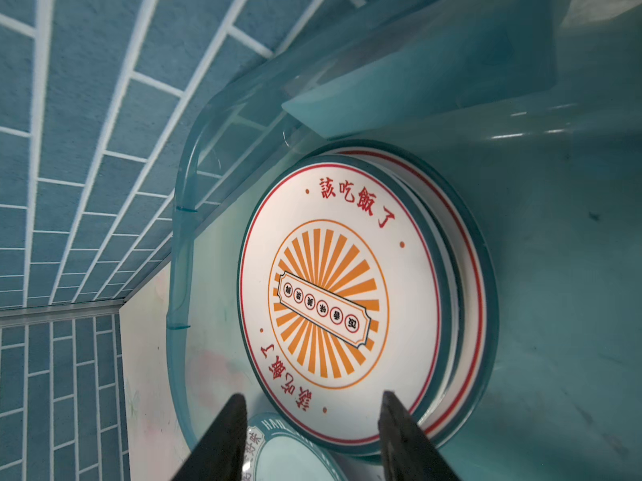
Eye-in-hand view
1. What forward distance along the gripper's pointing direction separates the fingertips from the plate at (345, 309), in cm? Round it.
8
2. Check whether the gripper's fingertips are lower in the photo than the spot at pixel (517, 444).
no
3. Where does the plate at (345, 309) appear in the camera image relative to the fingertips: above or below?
above
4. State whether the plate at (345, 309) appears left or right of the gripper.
right
